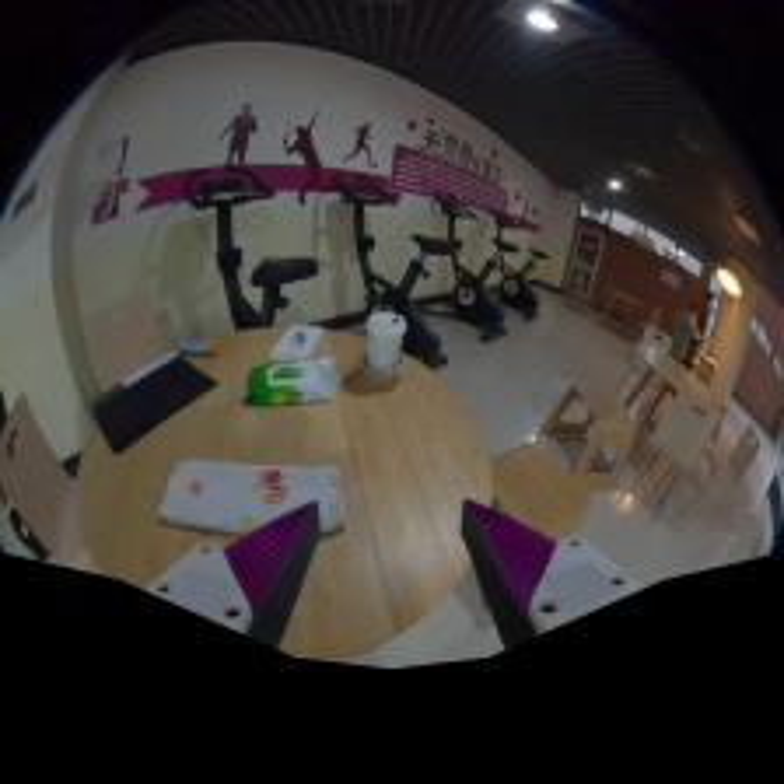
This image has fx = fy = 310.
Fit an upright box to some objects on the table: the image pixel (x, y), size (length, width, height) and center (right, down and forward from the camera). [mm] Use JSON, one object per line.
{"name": "white folded towel", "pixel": [236, 498], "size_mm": [297, 116, 24], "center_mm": [-223, 160, 408]}

